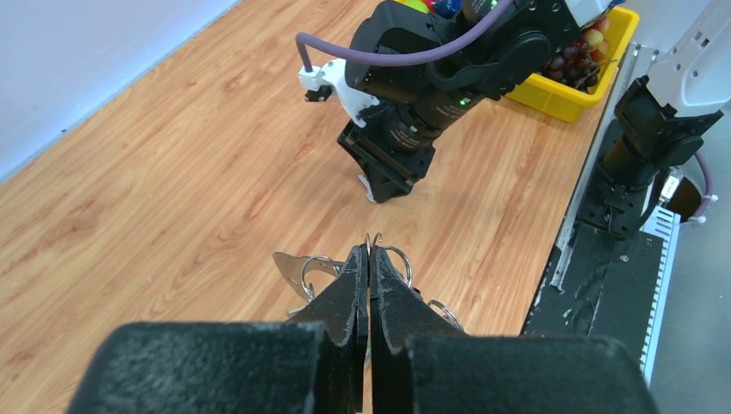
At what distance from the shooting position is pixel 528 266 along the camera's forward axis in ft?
1.481

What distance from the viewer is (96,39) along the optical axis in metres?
0.577

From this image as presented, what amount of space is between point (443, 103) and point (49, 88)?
600 mm

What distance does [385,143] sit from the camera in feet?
1.268

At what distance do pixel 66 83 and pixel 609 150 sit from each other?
801mm

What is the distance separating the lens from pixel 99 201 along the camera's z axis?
50.8 cm

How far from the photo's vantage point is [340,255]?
463 mm

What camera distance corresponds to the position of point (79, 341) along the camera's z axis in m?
0.413

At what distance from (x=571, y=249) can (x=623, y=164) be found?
0.424 ft

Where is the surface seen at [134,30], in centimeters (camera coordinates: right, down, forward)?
(-40.0, -30.3, 62.0)

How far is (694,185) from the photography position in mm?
508

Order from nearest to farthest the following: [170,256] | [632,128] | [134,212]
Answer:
1. [632,128]
2. [170,256]
3. [134,212]

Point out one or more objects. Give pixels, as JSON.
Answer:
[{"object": "keyring", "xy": [311, 266]}]

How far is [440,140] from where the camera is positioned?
55.5 centimetres

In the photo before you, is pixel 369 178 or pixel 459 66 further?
pixel 369 178

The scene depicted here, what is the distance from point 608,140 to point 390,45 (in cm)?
42.9

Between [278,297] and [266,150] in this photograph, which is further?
[266,150]

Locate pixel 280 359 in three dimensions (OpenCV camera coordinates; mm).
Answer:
(-8, 13, 32)
